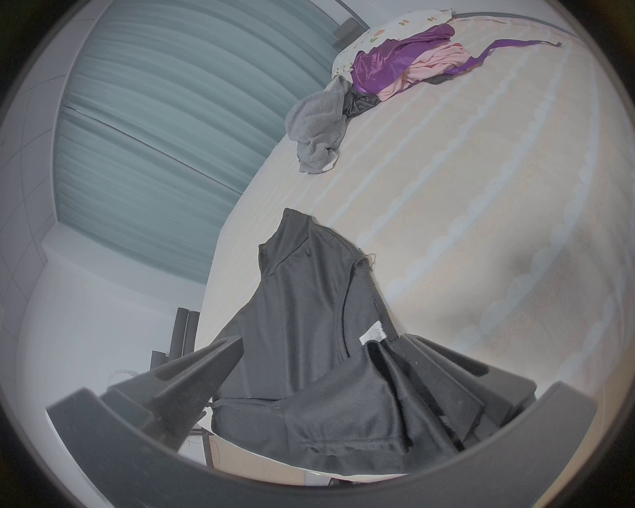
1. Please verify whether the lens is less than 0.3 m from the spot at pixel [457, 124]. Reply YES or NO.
YES
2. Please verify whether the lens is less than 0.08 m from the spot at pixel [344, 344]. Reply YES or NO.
NO
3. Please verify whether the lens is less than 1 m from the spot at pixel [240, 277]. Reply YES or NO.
YES
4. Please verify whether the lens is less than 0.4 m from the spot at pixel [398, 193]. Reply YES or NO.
YES
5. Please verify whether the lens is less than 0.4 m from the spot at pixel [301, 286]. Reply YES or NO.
YES
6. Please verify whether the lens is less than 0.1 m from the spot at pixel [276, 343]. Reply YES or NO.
NO
